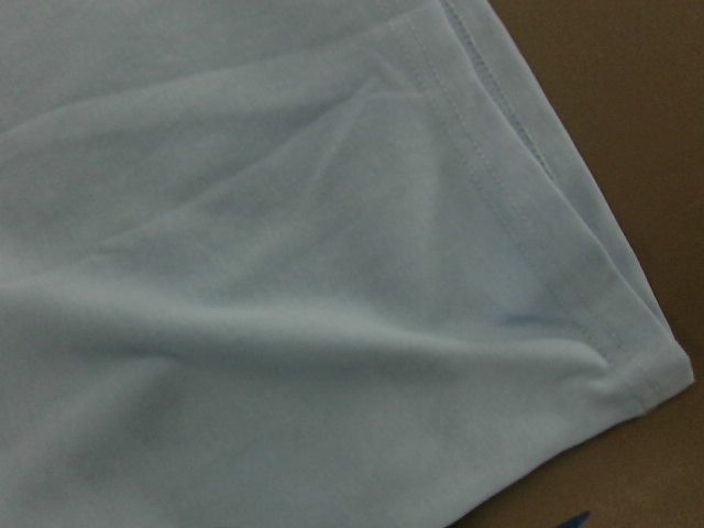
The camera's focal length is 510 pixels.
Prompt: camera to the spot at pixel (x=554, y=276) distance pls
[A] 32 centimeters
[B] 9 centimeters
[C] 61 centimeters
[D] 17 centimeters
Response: D

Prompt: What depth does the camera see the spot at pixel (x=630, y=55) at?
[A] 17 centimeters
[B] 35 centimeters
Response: A

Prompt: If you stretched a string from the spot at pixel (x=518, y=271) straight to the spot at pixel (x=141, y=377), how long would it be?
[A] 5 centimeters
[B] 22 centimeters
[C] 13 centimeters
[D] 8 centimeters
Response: C

